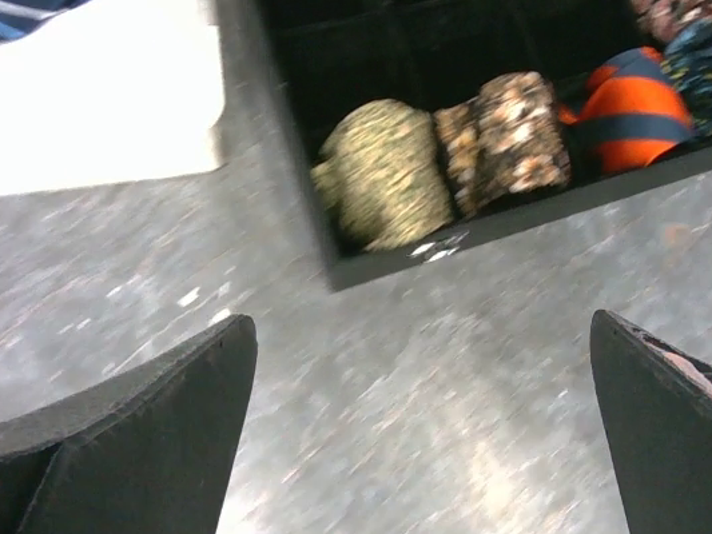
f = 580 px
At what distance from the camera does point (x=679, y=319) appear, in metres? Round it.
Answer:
0.40 m
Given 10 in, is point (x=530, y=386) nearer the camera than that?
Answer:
no
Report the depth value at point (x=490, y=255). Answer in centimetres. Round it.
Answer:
40 cm
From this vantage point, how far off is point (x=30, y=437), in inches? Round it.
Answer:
3 in
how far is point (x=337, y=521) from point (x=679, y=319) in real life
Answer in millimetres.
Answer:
278 mm
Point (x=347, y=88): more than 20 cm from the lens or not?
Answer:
yes
